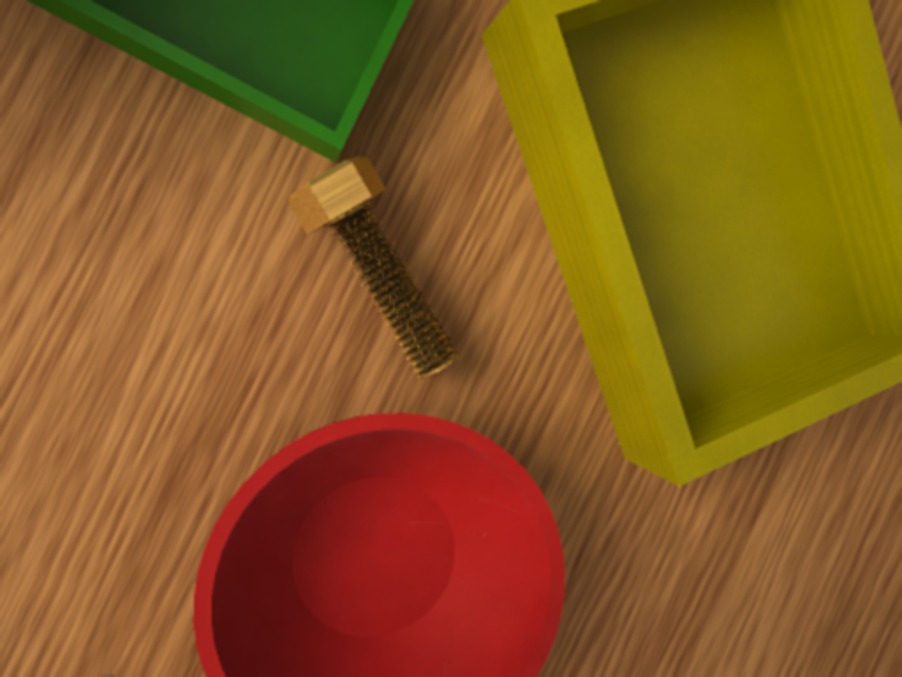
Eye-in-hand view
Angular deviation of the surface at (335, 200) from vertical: 90 deg
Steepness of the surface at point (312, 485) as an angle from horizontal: 44 deg
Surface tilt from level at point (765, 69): 0 deg
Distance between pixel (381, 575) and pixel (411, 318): 0.07 m
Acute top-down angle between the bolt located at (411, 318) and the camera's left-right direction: 59 deg
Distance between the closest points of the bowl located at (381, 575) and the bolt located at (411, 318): 0.01 m
